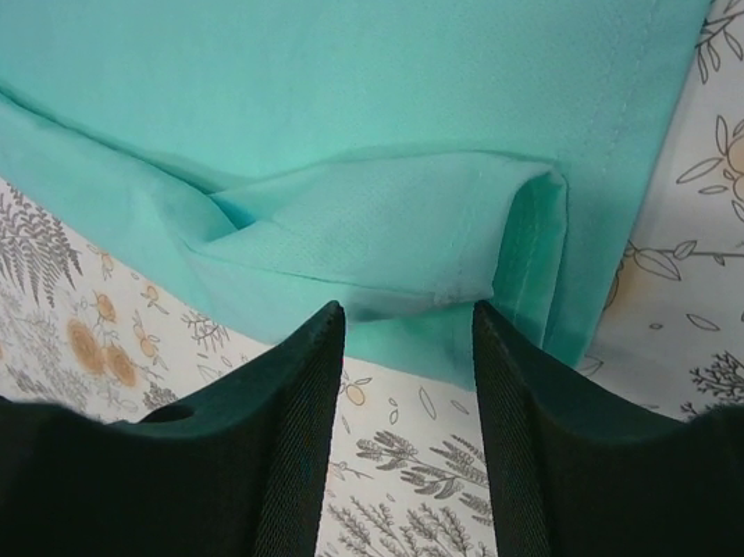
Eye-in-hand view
Sighting down the gripper, is the cloth at pixel (381, 110) within 10 millimeters of that line?
[A] No [B] Yes
Answer: A
From the camera, how far is the cloth at pixel (381, 110)?
[A] 102 millimeters [B] 168 millimeters
Answer: B
